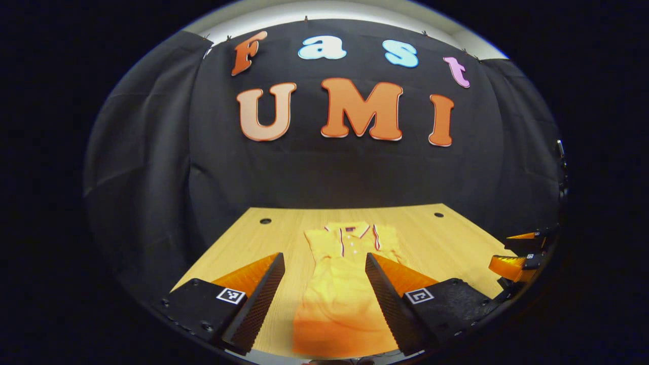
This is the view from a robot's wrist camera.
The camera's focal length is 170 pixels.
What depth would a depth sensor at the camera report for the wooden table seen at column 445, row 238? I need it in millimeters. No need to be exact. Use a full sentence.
Seen from the camera, the wooden table seen at column 445, row 238 lies at a depth of 485 millimetres.
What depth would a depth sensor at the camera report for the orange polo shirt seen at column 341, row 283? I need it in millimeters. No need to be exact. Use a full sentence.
Seen from the camera, the orange polo shirt seen at column 341, row 283 lies at a depth of 343 millimetres.
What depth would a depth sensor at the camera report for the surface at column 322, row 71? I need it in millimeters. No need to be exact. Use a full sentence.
Seen from the camera, the surface at column 322, row 71 lies at a depth of 575 millimetres.
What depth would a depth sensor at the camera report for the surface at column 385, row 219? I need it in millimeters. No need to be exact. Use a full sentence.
Seen from the camera, the surface at column 385, row 219 lies at a depth of 696 millimetres.
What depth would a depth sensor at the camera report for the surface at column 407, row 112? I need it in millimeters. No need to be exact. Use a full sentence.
Seen from the camera, the surface at column 407, row 112 lies at a depth of 631 millimetres.
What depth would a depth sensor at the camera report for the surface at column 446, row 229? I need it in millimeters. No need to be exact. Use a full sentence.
Seen from the camera, the surface at column 446, row 229 lies at a depth of 544 millimetres.
